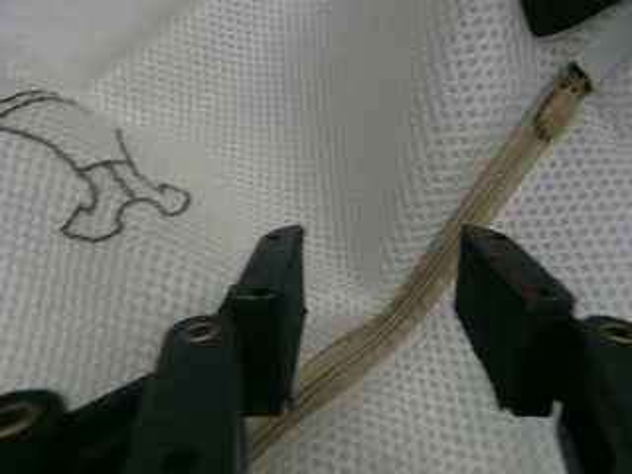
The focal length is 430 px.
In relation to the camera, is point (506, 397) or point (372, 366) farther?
point (372, 366)

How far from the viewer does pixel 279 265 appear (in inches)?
3.46

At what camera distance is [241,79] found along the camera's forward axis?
20.0 cm

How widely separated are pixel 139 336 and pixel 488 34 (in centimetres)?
14.4

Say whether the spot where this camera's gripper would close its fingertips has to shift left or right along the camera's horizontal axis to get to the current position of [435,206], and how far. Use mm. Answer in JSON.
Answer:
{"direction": "right", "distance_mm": 27}

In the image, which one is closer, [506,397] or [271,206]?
[506,397]

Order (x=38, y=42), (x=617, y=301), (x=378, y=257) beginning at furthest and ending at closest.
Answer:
(x=38, y=42)
(x=378, y=257)
(x=617, y=301)

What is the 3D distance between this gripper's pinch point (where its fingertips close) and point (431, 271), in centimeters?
4.9

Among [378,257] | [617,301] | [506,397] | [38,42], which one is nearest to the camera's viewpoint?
[506,397]

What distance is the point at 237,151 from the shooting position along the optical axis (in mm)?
194

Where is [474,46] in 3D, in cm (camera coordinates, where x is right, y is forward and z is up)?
(5.3, 13.9, 6.3)

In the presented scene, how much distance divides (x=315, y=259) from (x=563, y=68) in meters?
0.11

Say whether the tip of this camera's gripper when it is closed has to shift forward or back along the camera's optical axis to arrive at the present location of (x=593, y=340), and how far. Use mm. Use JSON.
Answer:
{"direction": "back", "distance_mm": 48}

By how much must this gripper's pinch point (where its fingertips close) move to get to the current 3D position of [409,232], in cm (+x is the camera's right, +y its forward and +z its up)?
(1.9, 4.4, 0.9)

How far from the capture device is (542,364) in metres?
0.07

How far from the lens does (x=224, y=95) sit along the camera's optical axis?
20.1 cm

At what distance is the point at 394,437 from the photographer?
137 millimetres

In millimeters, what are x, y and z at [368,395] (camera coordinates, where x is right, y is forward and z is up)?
(18, 144, -54)

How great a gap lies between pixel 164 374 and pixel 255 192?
0.430 feet

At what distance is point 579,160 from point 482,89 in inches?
1.66

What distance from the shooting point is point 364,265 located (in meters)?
0.17

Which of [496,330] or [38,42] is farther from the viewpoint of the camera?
[38,42]

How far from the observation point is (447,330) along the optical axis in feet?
0.48

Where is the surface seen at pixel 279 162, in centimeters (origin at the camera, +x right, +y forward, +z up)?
(-1.6, 19.0, 3.3)

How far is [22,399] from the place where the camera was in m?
0.06

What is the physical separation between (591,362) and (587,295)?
7.6 centimetres

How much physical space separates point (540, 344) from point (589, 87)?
0.12 metres
